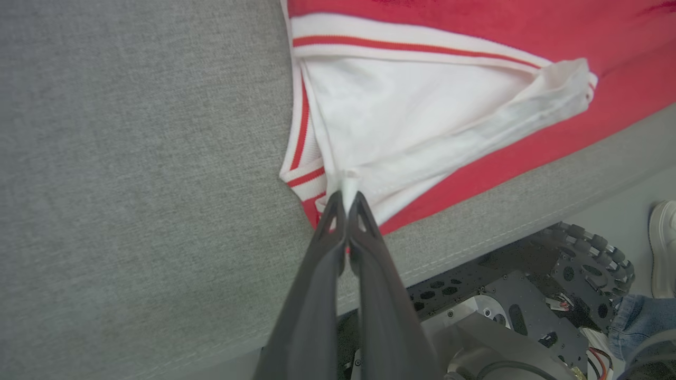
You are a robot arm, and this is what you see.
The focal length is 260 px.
The point at x=115, y=199 vs the white sleeve @ x=412, y=116, which is nearer the lens? point at x=115, y=199
Is the point at x=578, y=301 at a shallower depth than the point at x=133, y=205? Write 1 for yes and 0 for no. 0
Give an estimate of the distance between the white sleeve @ x=412, y=116 and the point at x=133, y=205. [inches] Leave out the unit. 5.6
Which has more distance from the camera: the point at x=210, y=32 or the point at x=459, y=36? point at x=459, y=36
Check whether the distance from the camera to the point at x=49, y=155 exceeds 8 inches. Write 1 for yes and 0 for no. 0
What's the distance to the point at x=401, y=206 from the camera position (inches)? Leave out the unit. 5.5
